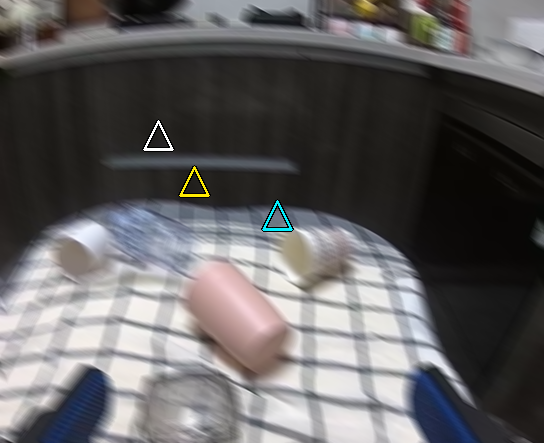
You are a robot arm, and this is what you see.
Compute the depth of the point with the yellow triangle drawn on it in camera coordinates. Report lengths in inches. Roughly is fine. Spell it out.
forty-four inches
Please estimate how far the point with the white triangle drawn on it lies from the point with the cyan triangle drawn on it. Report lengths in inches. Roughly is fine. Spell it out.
twenty-three inches
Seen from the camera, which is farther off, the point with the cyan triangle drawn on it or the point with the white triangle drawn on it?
the point with the white triangle drawn on it
